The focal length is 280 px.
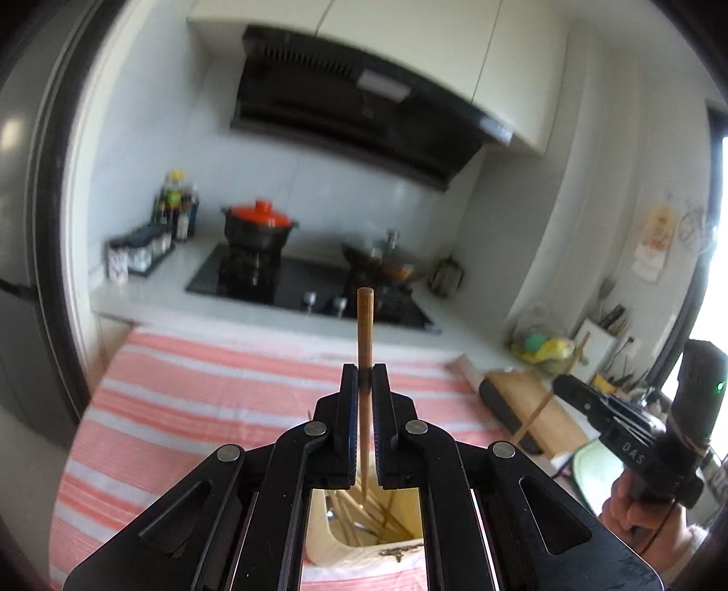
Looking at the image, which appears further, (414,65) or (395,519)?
(414,65)

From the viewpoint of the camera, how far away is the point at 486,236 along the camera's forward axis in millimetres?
1065

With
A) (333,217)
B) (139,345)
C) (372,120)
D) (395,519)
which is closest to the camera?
(395,519)

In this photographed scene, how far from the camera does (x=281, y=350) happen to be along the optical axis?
0.61 meters

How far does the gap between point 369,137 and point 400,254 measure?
1.387ft

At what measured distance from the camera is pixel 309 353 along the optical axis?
0.63m

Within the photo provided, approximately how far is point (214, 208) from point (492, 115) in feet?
3.39

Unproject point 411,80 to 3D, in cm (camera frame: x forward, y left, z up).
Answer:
(59.3, -13.8, 61.1)

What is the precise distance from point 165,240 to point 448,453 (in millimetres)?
908

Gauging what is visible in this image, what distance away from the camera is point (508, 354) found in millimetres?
872

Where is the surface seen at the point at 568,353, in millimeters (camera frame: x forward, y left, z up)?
(742, -696, -175)

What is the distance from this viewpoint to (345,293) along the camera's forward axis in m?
0.90

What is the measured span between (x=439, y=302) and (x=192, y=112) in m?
1.26

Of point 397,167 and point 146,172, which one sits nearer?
point 146,172

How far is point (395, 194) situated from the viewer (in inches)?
43.71

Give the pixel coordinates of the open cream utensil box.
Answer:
(364,541)

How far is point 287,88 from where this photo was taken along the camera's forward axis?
669mm

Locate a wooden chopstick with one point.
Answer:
(365, 328)

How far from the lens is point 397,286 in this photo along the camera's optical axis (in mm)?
882
